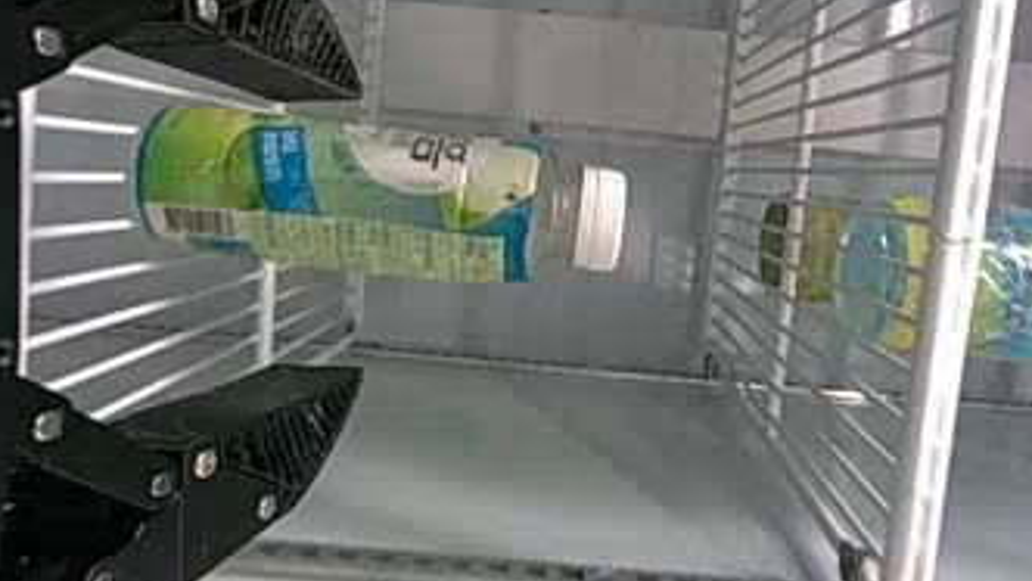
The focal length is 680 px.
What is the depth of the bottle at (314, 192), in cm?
24.9
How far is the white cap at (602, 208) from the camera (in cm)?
26.7
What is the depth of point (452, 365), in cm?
51.1
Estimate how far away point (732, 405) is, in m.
0.48
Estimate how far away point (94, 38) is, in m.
0.11
